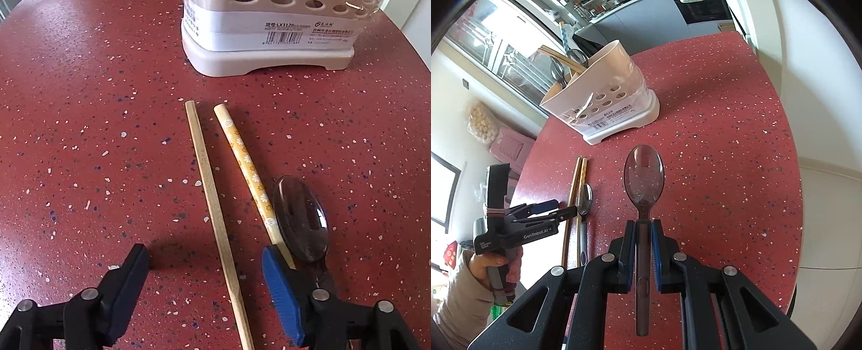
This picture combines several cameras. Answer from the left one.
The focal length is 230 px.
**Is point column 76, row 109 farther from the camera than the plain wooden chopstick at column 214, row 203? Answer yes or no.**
Yes.

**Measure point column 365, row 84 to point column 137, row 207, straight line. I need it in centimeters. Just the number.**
22.2

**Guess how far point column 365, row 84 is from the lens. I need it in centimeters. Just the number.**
17.7

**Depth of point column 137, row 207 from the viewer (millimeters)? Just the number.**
127

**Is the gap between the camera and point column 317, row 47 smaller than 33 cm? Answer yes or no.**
Yes.

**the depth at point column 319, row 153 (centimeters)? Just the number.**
14.5

